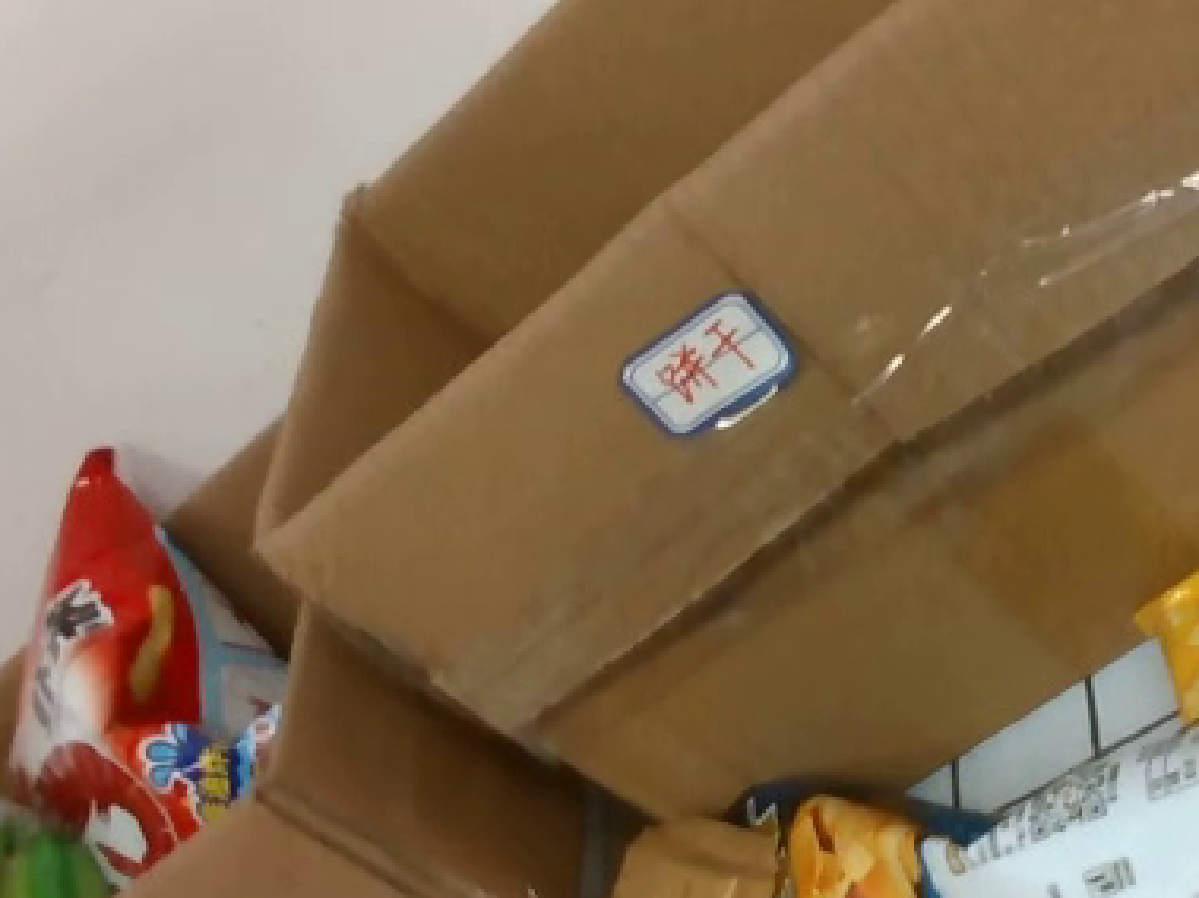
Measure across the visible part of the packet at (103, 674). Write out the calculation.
Physical span ~ 8.5 cm
Endpoints: (13, 749), (209, 589)
Span in pixels = sqrt((209 - 13)**2 + (749 - 589)**2) = 253 px
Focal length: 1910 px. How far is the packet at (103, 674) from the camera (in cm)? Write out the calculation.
Depth = focal length * physical span / span in pixels = 1910 * 8.5 / 253 = 64.2 cm
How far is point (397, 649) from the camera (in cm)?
49.6
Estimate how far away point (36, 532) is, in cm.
69.6
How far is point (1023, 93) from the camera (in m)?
0.40
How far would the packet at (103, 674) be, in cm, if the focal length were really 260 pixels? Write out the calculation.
Depth = focal length * physical span / span in pixels = 260 * 8.5 / 253 = 8.7 cm
